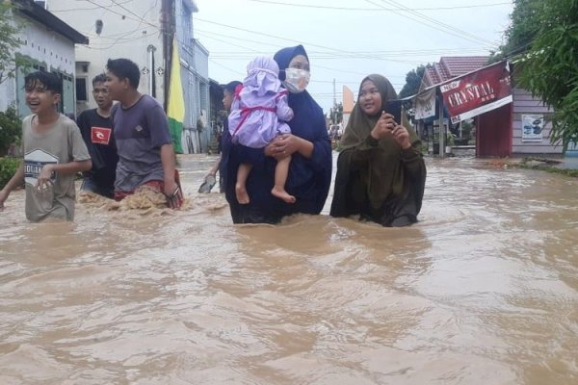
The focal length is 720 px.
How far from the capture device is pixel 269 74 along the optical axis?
482 centimetres

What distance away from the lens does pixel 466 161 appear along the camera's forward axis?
21500mm

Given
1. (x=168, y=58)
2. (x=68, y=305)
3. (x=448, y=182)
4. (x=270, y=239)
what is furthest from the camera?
(x=168, y=58)

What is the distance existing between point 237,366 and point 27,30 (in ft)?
56.6

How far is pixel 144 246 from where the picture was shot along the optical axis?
4.56 meters

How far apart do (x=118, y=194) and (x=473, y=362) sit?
405cm

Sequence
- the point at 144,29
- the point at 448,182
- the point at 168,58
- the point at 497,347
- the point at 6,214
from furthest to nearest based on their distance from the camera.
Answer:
1. the point at 144,29
2. the point at 168,58
3. the point at 448,182
4. the point at 6,214
5. the point at 497,347

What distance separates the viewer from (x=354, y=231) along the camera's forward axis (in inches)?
194

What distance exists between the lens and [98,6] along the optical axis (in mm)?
29719

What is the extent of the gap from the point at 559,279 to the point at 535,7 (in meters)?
13.1

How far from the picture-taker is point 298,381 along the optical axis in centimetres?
218

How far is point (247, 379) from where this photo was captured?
220 cm

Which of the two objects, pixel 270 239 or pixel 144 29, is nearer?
pixel 270 239

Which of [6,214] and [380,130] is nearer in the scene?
[380,130]

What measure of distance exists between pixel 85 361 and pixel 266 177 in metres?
2.85

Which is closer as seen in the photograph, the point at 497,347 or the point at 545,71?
the point at 497,347

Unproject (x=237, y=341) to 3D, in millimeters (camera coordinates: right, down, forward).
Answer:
(-184, 531, 2557)

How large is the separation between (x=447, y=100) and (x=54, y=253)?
19.8m

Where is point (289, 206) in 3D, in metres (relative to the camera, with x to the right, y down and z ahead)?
(0.00, 0.10, 5.23)

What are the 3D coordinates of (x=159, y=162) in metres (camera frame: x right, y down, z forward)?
(-1.02, -0.24, 5.66)

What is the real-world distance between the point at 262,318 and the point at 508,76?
814 inches

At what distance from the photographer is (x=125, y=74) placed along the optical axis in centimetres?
552

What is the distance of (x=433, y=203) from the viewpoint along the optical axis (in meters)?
8.32
